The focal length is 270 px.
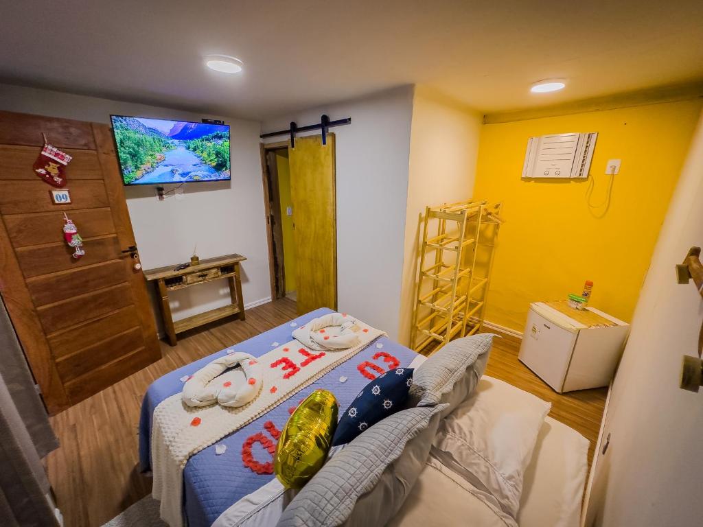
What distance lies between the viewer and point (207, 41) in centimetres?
133

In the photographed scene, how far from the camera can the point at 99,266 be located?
2213 mm

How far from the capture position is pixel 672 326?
0.96 metres

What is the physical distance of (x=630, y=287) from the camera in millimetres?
2357

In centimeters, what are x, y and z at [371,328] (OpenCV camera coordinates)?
(15, 48, 202)

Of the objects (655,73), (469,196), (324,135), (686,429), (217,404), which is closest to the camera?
(686,429)

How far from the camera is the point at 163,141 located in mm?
2486

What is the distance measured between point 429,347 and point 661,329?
77.5 inches

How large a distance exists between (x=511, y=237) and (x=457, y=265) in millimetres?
1101

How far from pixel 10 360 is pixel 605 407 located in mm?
3897

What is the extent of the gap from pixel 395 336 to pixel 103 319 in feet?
8.32

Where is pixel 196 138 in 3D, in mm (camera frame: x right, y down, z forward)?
(-1532, -1240, 2680)

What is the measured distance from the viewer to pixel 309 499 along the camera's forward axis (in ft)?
2.44

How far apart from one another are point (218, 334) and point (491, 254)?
127 inches

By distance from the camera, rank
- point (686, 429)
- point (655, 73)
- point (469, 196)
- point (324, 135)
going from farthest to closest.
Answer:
point (469, 196) → point (324, 135) → point (655, 73) → point (686, 429)

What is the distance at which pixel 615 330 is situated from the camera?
2158mm

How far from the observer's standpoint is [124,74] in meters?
1.79

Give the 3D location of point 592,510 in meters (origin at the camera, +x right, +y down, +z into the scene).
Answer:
(1.10, 1.13, 1.24)

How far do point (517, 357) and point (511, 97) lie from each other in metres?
2.39

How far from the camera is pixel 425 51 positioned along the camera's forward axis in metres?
1.44

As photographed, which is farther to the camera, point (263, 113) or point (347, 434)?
point (263, 113)

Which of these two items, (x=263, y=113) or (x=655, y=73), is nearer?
(x=655, y=73)

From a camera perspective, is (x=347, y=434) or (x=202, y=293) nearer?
(x=347, y=434)
